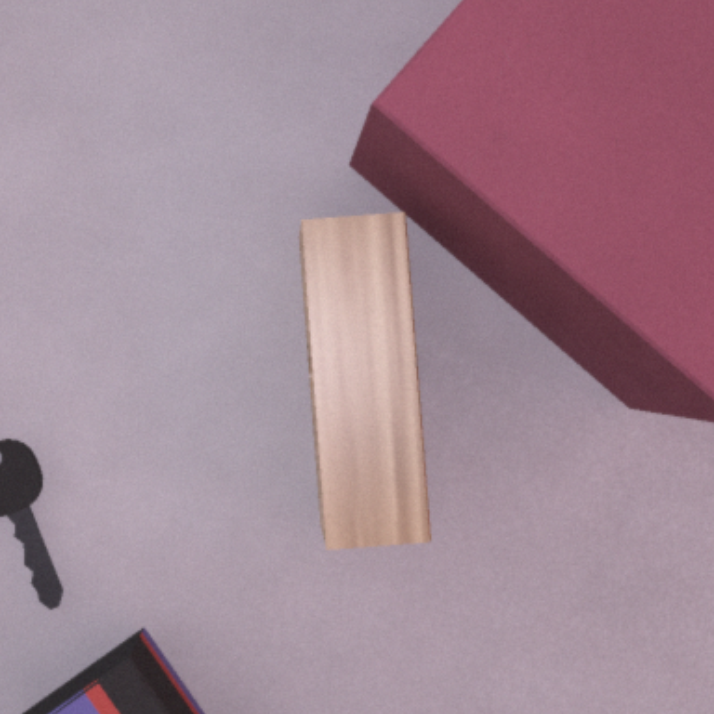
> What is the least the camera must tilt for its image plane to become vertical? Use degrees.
~86°
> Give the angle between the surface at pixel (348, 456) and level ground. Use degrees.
~0°
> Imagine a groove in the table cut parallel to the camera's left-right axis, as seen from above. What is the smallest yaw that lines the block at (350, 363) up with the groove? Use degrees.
~86°
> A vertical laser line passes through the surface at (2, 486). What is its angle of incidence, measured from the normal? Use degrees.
~0°
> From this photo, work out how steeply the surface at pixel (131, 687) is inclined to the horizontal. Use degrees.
~1°
